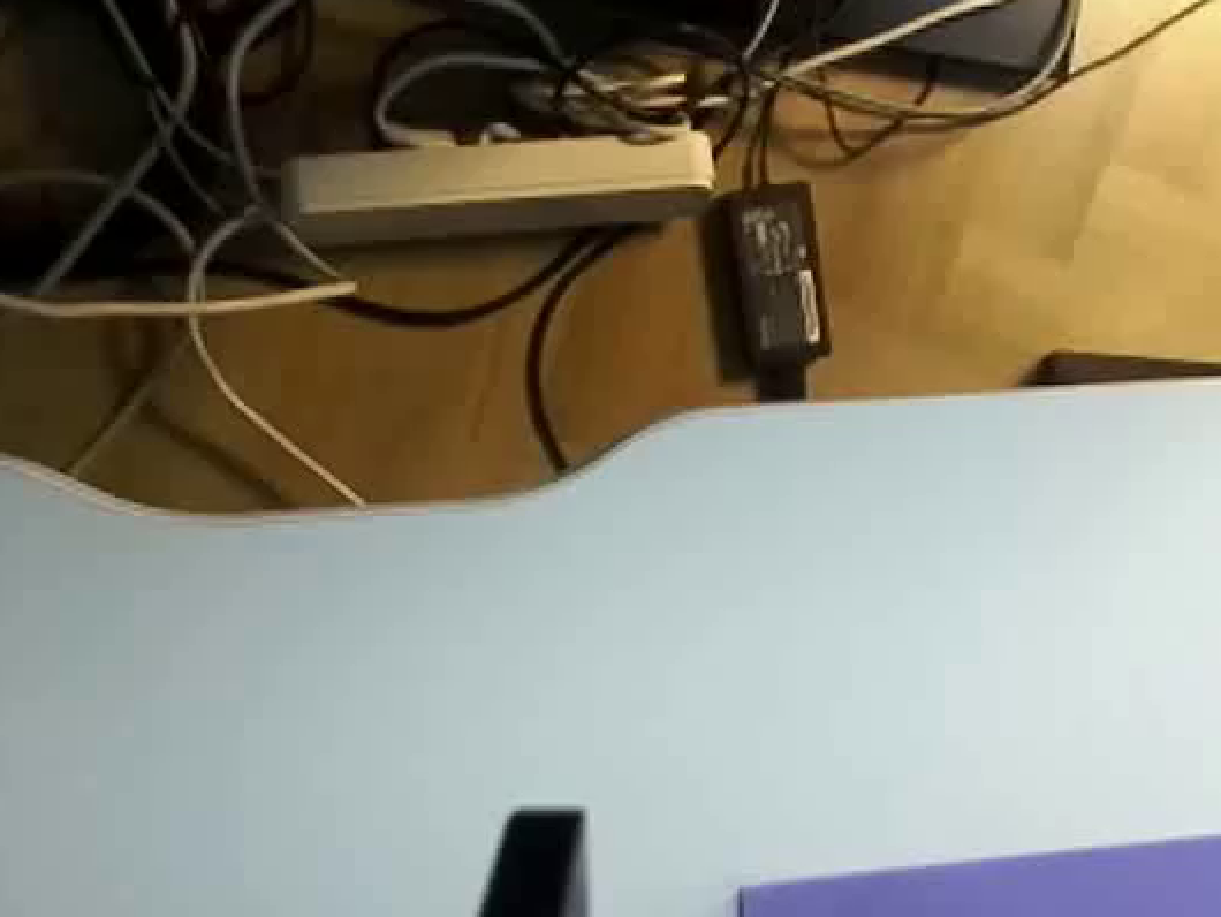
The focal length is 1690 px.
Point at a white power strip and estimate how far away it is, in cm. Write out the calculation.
Pixel: (574, 183)
Edges: (281, 203), (713, 173)
Span in the image = sqrt((713 - 281)^2 + (203 - 173)^2) = 433 px
True span ≈ 34.6 cm
Depth = focal length * true span / span in the image = 1690 * 34.6 / 433 = 135.0 cm
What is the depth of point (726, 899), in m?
0.676
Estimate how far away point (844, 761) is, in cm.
67.2
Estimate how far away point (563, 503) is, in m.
0.628
